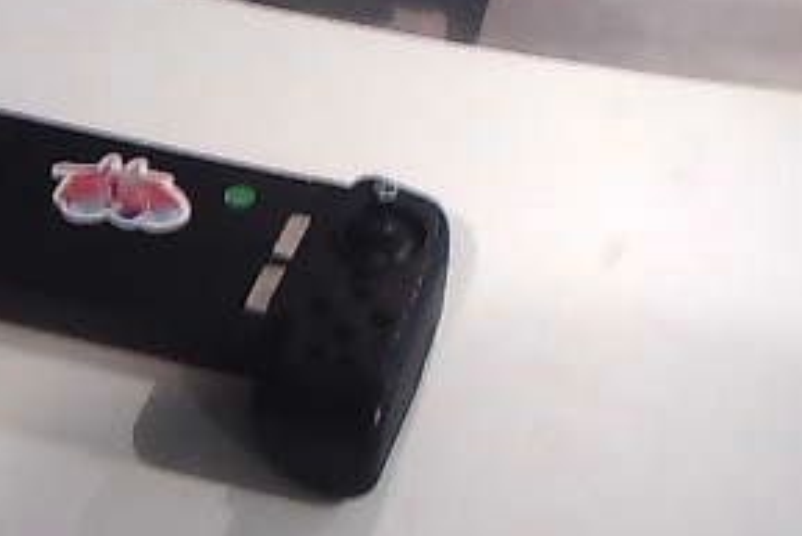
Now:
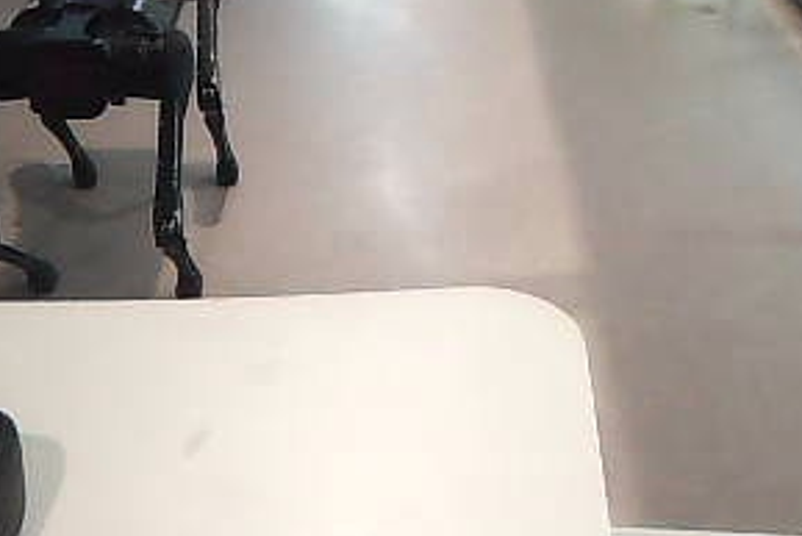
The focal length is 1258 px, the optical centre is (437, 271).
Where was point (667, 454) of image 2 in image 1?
out of view
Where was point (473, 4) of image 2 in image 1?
out of view
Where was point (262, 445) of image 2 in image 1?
[685, 270]
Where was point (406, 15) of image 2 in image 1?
out of view
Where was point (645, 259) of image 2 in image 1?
out of view
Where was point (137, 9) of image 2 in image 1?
out of view
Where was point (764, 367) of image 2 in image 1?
out of view
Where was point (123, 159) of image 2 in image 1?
out of view
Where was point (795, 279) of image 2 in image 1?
out of view
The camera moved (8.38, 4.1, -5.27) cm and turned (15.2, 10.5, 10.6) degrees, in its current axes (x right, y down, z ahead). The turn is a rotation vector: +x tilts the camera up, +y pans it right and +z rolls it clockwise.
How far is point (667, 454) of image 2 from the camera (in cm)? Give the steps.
Same point in image 1: out of view, so can't triangulate
Depth by eye ≈ 165.8 cm
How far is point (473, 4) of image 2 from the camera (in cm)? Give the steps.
Same point in image 1: out of view, so can't triangulate
Depth by eye ≈ 344.5 cm
